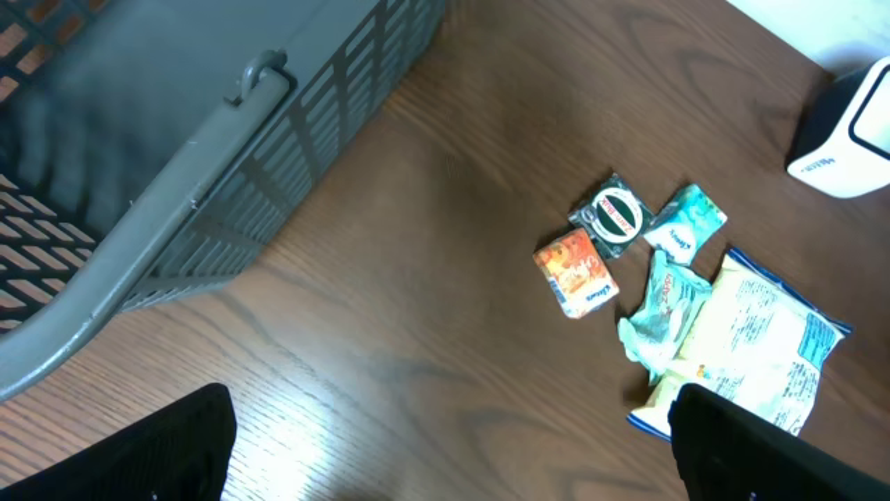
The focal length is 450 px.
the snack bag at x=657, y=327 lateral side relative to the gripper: right
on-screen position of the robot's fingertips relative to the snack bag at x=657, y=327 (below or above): below
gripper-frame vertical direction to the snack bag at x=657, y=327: down
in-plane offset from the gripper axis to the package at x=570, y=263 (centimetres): 11.6 to the right and 12.8 down
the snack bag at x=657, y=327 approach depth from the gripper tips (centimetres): 28.9
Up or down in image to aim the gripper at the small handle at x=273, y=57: up
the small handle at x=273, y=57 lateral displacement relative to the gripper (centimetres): 6.1 to the left
